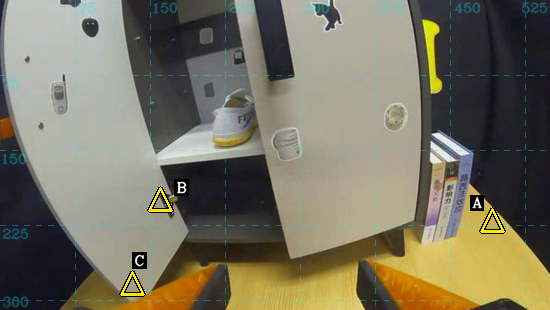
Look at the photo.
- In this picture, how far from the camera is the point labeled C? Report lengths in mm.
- ~329 millimetres.
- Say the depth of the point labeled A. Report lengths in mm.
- ~515 millimetres.
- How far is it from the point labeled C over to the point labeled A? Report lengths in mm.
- ~833 millimetres.
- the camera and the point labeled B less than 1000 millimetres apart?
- Yes.
